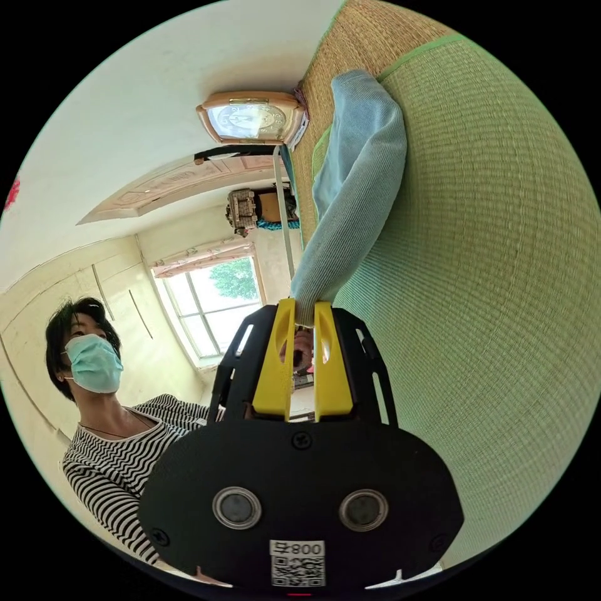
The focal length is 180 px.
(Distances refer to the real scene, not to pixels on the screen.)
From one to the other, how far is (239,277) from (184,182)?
204.8cm

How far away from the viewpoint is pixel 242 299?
3.395 m

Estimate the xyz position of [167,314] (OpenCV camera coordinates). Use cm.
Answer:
(-287.5, 20.6, 305.7)

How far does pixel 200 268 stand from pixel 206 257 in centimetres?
23.5

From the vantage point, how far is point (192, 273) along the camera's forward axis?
2.968 meters

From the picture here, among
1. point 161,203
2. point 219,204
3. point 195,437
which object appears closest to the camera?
point 195,437

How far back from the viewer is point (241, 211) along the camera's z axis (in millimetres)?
1851

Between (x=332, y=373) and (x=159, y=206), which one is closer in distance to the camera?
(x=332, y=373)

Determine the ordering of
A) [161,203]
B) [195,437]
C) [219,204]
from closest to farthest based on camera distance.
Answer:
[195,437]
[161,203]
[219,204]

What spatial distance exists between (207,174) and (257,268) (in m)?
1.832

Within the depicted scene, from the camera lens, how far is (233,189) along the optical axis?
170.6 cm

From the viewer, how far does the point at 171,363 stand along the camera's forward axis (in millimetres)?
2900

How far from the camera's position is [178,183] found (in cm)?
115.2

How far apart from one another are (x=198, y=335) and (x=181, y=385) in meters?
1.205

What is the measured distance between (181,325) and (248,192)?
323.3 centimetres

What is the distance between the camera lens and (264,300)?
3240 mm

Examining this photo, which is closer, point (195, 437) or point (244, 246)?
point (195, 437)

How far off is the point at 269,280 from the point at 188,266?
1.517 m

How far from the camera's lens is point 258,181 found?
5.215 feet

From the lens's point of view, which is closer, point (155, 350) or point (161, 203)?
point (161, 203)

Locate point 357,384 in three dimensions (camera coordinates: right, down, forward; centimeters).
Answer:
(2.2, 3.3, 6.6)

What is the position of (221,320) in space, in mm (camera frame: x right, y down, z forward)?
(-1775, 332, 3548)

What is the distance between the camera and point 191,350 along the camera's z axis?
3602 millimetres
